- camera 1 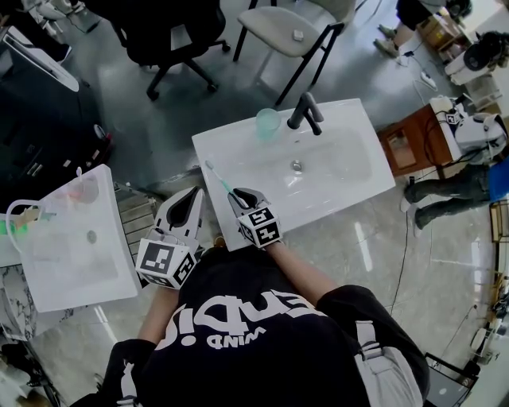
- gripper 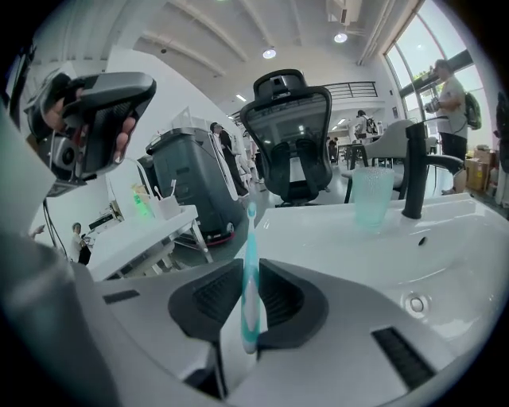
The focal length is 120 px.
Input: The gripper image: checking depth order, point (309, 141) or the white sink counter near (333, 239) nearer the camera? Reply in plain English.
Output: Weighing point (309, 141) against the white sink counter near (333, 239) for camera distance, the nearer is the white sink counter near (333, 239).
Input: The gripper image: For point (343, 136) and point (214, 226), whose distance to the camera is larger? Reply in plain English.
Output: When point (343, 136) and point (214, 226) are compared by camera distance, the farther is point (343, 136).
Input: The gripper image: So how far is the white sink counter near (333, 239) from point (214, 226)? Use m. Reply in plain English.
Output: Point (214, 226) lies at a distance from the white sink counter near (333, 239) of about 0.955 meters.
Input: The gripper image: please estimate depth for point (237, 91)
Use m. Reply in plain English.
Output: Point (237, 91) lies at roughly 4.283 meters from the camera.
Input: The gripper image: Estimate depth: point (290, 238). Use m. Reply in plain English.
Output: The estimated depth of point (290, 238) from the camera is 0.214 meters.
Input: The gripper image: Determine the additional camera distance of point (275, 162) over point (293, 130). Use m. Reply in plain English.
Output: The distance from the camera to point (275, 162) minus the distance to point (293, 130) comes out to 0.161 meters.
